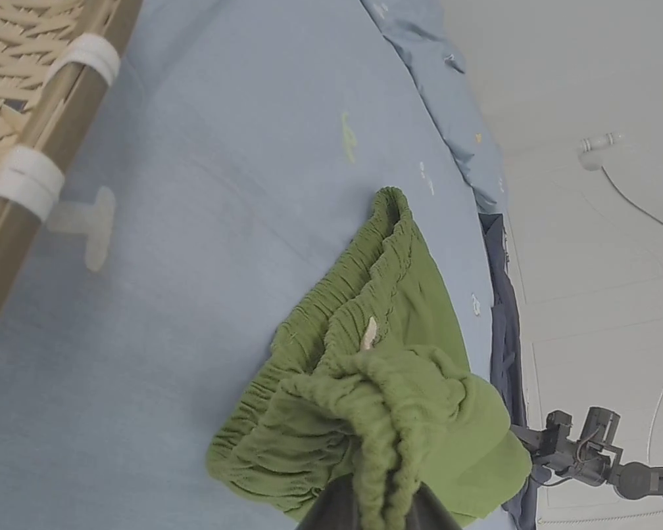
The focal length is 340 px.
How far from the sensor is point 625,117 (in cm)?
106.9

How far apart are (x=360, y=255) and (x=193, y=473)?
0.506 ft

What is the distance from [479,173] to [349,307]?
70.3 cm

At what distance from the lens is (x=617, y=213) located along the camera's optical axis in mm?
922

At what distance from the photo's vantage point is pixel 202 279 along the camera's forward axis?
129 mm

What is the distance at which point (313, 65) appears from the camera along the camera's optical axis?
0.827 ft

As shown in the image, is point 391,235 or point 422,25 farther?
point 422,25

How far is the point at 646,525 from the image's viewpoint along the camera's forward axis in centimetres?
48.2

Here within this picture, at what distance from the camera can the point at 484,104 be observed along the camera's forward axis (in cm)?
160.2

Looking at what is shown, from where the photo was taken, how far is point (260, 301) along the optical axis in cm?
15.1

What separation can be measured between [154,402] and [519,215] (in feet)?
4.345

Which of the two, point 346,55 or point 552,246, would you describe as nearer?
point 346,55

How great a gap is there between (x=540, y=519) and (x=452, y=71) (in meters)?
1.143

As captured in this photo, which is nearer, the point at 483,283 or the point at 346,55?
the point at 346,55

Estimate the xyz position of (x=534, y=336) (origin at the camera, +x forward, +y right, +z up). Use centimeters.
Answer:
(92.8, 62.6, -21.4)

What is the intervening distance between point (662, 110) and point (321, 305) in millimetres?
1724

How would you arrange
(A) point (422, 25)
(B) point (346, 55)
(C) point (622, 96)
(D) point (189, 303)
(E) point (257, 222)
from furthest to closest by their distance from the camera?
(C) point (622, 96), (A) point (422, 25), (B) point (346, 55), (E) point (257, 222), (D) point (189, 303)

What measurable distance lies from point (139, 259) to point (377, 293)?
0.125 m

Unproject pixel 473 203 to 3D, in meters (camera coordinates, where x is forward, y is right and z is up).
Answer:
(0.755, 0.327, 0.149)

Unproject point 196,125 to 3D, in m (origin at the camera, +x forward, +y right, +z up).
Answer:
(0.143, -0.059, 0.061)

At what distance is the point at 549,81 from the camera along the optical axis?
1.416 metres

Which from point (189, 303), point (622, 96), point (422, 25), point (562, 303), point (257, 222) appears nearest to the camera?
point (189, 303)

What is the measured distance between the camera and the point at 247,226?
0.512ft
